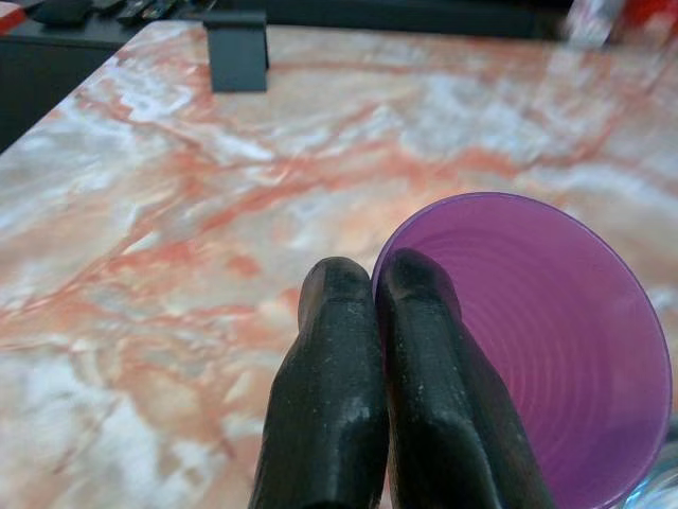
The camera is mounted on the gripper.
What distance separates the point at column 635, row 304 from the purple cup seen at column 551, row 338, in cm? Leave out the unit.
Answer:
2.4
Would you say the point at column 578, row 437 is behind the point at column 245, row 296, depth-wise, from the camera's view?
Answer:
no
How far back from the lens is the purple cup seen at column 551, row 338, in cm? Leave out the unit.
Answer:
12.3
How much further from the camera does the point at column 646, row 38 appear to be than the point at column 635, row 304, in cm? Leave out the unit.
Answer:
102.4
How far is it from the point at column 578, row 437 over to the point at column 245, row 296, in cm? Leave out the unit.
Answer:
22.6
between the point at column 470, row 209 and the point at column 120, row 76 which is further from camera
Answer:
point at column 120, row 76
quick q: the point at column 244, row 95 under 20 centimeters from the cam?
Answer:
no
